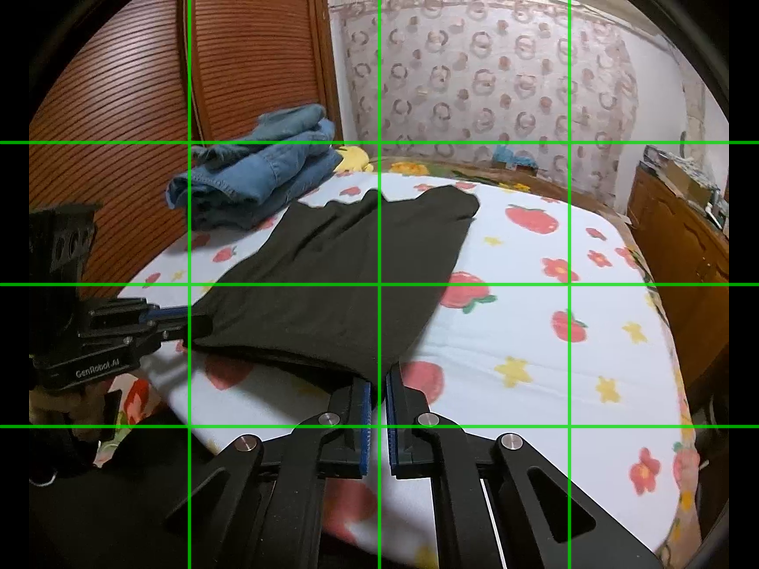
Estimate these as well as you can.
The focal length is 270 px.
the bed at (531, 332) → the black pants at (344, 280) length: 145 millimetres
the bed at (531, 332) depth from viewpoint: 174 millimetres
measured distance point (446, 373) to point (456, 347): 21 millimetres
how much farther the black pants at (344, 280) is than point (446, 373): 57 millimetres
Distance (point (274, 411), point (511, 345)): 157 millimetres
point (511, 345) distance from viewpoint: 169 millimetres
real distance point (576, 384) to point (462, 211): 225 millimetres
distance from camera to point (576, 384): 139 millimetres
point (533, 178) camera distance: 1059 millimetres
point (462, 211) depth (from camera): 296 millimetres
